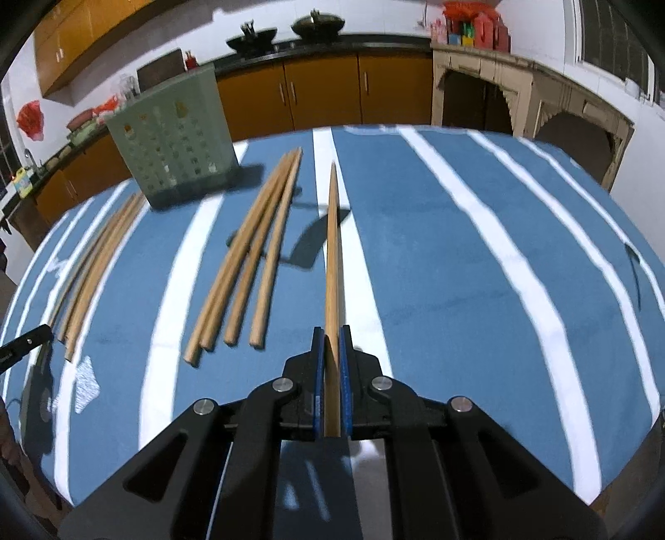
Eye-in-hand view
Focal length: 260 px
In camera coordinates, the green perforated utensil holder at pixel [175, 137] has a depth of 20.6 cm.
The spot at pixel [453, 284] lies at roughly 16.0 cm from the camera.
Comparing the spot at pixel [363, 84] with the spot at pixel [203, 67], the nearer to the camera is the spot at pixel [203, 67].
